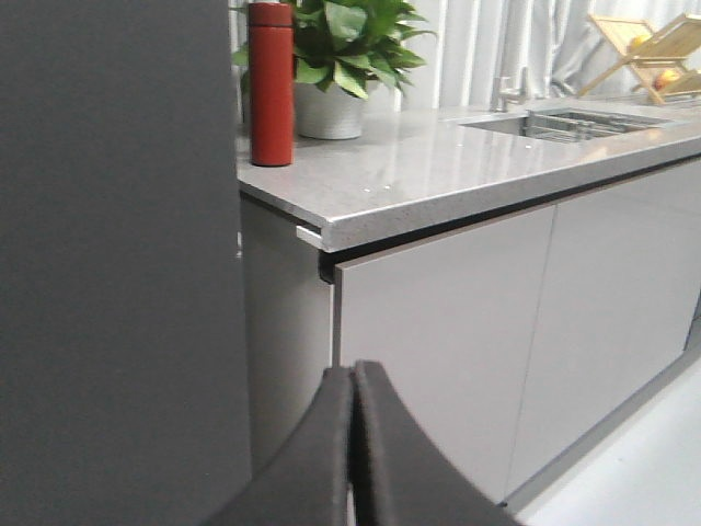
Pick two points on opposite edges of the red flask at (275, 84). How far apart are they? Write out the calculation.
True size ≈ 6.7 cm
Edge pixels: (250, 85), (293, 84)
Size in the image = sqrt((293 - 250)^2 + (85 - 84)^2) = 43 px
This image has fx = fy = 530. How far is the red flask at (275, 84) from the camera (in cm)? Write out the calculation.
Depth = focal length * true size / size in the image = 530 * 6.7 / 43 = 82.6 cm
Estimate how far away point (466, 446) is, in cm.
105.0
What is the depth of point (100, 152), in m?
0.432
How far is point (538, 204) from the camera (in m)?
0.971
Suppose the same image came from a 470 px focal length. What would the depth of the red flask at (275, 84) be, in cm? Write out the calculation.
Depth = focal length * true size / size in the image = 470 * 6.7 / 43 = 73.2 cm
